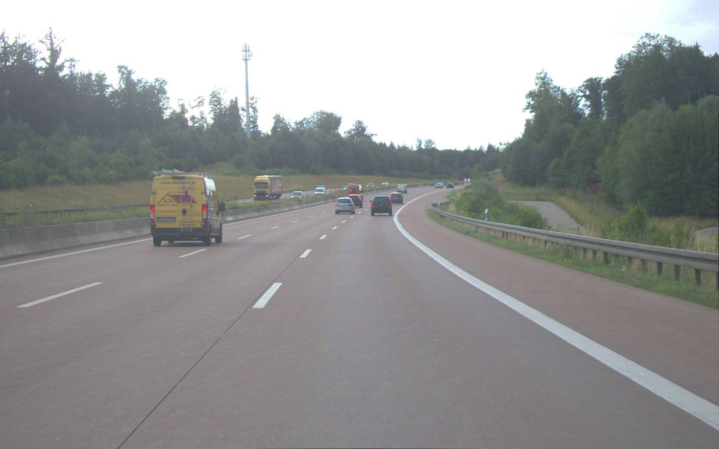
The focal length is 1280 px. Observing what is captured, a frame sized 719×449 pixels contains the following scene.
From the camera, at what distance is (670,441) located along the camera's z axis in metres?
8.37

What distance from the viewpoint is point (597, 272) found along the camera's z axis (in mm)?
28921

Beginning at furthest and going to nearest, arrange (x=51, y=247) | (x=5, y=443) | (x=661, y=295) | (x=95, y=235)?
(x=95, y=235) → (x=51, y=247) → (x=661, y=295) → (x=5, y=443)

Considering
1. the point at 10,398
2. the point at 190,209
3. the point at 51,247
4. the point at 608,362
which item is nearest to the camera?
the point at 10,398

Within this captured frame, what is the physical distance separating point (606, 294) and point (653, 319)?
4.78m

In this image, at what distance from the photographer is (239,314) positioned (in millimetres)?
17946

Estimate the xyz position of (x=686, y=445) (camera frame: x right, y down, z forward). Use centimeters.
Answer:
(210, 143, 819)

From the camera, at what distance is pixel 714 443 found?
8332 mm

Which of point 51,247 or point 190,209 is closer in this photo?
point 51,247

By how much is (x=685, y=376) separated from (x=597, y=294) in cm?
1068

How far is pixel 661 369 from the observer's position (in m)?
12.0

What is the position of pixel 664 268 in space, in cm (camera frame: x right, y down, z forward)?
(610, 95, 2547)

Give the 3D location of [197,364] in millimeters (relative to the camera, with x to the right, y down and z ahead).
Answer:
(-1525, 1376, 12264)

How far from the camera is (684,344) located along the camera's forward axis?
14.1 metres

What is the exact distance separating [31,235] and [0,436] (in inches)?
1181

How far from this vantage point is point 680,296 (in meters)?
21.7

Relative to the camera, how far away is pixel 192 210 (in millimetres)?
42935

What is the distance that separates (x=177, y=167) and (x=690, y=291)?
80.3ft

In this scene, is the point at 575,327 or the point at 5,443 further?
the point at 575,327

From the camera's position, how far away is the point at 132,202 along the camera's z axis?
207 feet

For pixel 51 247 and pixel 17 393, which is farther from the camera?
pixel 51 247

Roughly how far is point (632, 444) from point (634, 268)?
20092 mm

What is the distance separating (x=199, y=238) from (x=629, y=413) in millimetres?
35176
